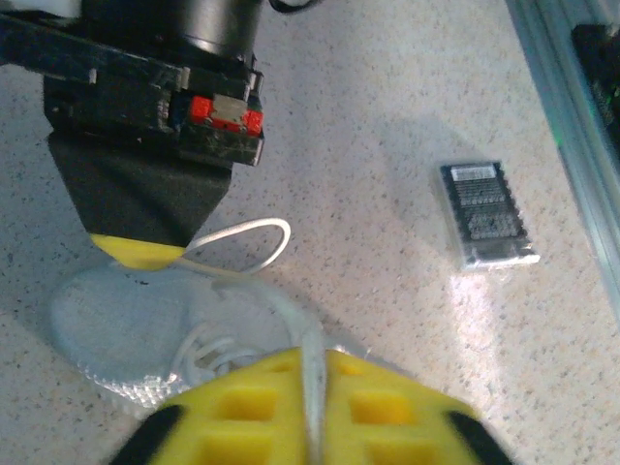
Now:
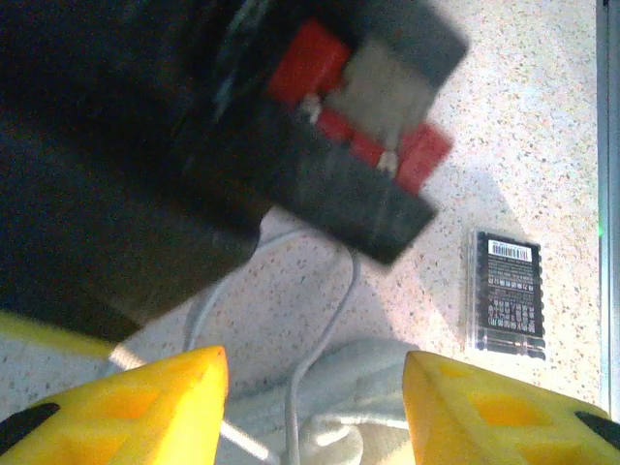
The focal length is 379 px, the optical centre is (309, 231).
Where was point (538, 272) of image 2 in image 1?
[504, 184]
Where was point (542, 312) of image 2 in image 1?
[519, 216]
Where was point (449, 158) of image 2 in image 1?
[396, 115]
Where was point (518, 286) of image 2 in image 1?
[490, 200]
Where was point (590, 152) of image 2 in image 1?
[523, 74]
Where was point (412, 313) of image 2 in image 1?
[402, 251]
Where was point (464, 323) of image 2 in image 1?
[452, 246]
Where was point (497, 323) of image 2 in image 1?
[480, 236]
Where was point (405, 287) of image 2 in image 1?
[389, 231]
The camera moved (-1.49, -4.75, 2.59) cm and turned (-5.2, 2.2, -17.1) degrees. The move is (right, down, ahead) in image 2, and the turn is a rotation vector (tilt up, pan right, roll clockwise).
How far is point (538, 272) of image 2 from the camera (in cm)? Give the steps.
In image 1: (504, 184)
Lens distortion: small
Without the rotation = (504, 184) rotated by (5.2, -2.2, 17.1) degrees = (498, 207)
Parallax in y = 207 − 272 = -65 px
Pixels from centre = 207 − 231 = -24 px
Depth = (focal length × move down − pixels from centre × move ahead) ÷ parallax = (379 × (-4.75) − (-24) × 2.59) ÷ (-65) = (-1800.25 − (-62.16)) ÷ (-65) = -1738.09 ÷ (-65) = 26.7 cm
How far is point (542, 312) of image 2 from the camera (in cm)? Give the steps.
In image 1: (519, 216)
Lens distortion: small
Without the rotation = (519, 216) rotated by (5.2, -2.2, 17.1) degrees = (501, 242)
Parallax in y = 242 − 312 = -70 px
Pixels from centre = 242 − 231 = 11 px
Depth = (focal length × move down − pixels from centre × move ahead) ÷ parallax = (379 × (-4.75) − 11 × 2.59) ÷ (-70) = (-1800.25 − 28.49) ÷ (-70) = -1828.74 ÷ (-70) = 26.1 cm
